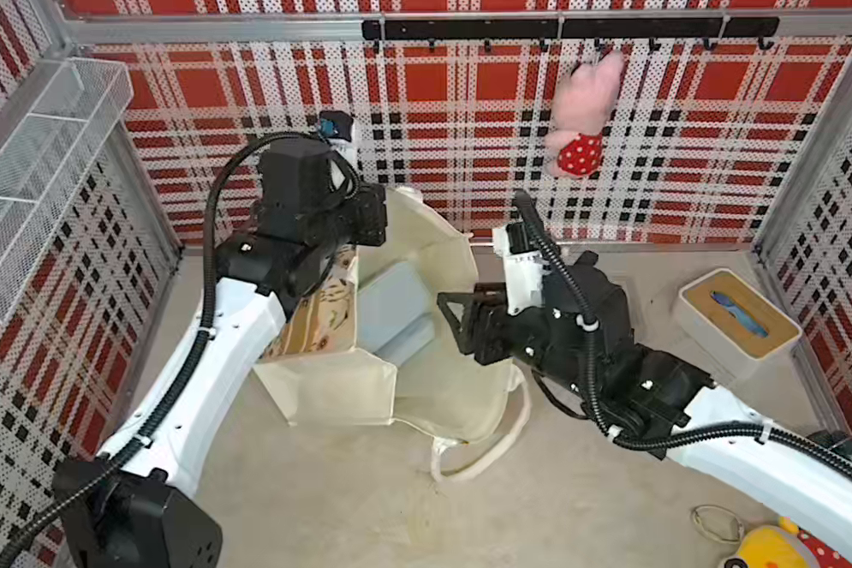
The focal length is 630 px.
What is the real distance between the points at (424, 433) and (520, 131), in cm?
58.2
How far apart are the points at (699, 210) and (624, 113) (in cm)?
28.7
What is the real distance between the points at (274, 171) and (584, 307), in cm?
30.3
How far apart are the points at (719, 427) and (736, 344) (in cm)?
57.1
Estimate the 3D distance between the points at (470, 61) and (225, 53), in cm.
37.7
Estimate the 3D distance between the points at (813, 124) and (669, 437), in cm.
82.5
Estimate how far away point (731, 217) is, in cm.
122.9
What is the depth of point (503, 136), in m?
1.106
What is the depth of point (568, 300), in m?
0.502
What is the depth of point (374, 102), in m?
1.042
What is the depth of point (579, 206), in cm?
124.5
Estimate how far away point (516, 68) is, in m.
0.993
